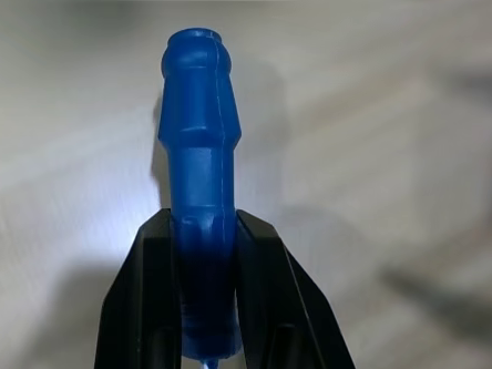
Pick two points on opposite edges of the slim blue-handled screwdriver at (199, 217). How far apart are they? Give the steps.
Actual span: about 8.9 cm
Opposite edges: (199, 29), (199, 360)
Span in the image = 360 - 29 = 331 px
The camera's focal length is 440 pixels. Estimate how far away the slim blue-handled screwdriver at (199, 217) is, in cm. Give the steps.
Depth = focal length * actual span / span in the image = 440 * 8.9 / 331 = 11.8 cm
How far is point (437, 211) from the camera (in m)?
0.150
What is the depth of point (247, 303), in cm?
10.2
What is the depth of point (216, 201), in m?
0.114
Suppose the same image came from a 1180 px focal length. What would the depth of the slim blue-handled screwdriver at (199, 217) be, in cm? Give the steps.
Depth = focal length * actual span / span in the image = 1180 * 8.9 / 331 = 31.7 cm
